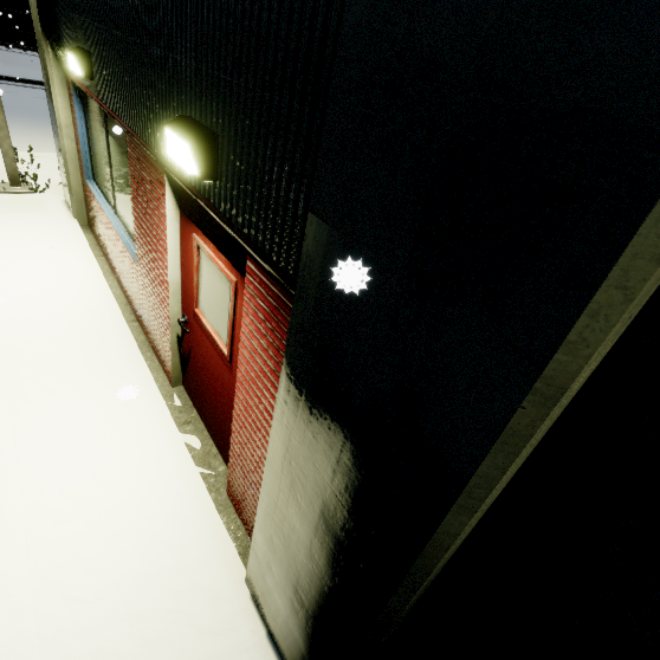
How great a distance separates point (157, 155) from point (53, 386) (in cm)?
265

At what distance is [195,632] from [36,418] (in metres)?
2.48

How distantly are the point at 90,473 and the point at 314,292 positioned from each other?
319 cm

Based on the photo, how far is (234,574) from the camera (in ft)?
9.92

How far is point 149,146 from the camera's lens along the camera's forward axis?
3.29 m

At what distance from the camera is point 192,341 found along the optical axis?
12.8ft

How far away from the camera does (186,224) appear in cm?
330

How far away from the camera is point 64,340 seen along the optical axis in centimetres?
463

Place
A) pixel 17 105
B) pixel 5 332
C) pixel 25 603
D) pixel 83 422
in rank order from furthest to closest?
pixel 17 105
pixel 5 332
pixel 83 422
pixel 25 603

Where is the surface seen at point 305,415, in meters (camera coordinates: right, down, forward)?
(-0.10, 0.36, 1.66)

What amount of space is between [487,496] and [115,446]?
144 inches

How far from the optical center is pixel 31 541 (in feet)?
9.69

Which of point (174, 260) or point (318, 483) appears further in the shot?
point (174, 260)

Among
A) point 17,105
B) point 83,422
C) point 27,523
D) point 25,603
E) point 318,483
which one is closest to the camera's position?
point 318,483

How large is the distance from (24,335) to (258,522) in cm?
395

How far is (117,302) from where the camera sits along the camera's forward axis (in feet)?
18.4

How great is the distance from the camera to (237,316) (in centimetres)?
285

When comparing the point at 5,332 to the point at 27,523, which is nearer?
the point at 27,523

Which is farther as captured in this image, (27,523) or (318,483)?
(27,523)

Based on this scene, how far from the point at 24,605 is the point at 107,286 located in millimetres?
4054

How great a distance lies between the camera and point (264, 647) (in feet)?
8.90

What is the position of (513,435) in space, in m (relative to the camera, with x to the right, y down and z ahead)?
(0.44, 0.25, 0.90)

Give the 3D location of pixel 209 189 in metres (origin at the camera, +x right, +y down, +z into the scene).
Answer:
(-0.79, -0.92, 2.47)
